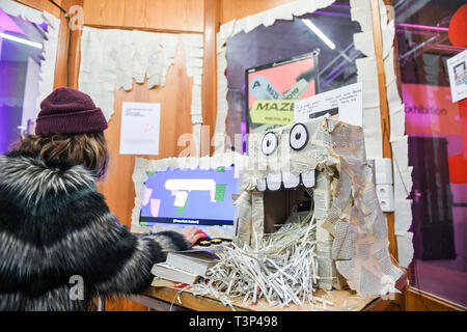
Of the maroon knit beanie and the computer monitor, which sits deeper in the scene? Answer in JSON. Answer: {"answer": "computer monitor"}
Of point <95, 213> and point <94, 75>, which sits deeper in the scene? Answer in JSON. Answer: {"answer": "point <94, 75>"}
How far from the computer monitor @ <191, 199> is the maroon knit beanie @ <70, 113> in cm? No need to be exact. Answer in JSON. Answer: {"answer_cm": 89}
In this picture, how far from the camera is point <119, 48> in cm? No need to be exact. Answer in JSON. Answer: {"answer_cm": 212}
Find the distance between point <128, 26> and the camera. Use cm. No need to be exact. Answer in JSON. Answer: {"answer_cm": 214}
